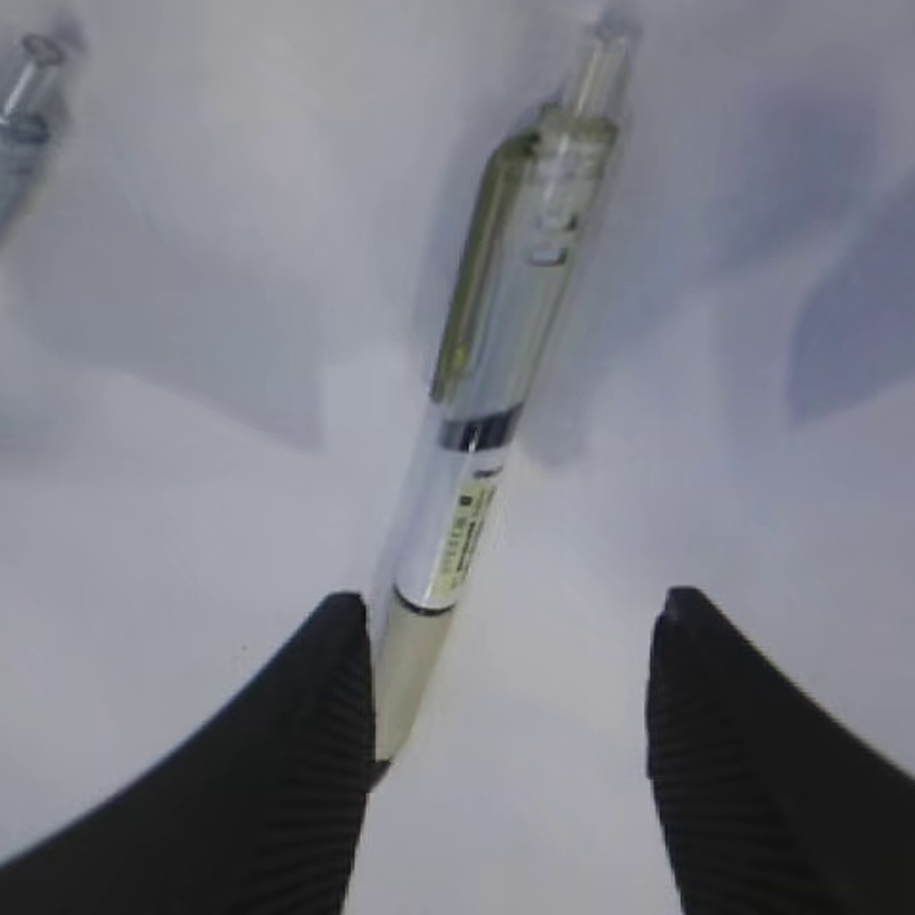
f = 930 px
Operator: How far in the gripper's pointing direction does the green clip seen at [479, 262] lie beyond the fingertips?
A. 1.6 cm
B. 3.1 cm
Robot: B.
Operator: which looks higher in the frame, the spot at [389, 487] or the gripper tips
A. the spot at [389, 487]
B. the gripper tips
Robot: A.
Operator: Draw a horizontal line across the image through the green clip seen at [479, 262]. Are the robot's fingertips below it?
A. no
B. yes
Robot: B.
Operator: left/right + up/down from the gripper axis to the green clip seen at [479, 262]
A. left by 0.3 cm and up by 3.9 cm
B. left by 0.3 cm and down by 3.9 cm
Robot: A.
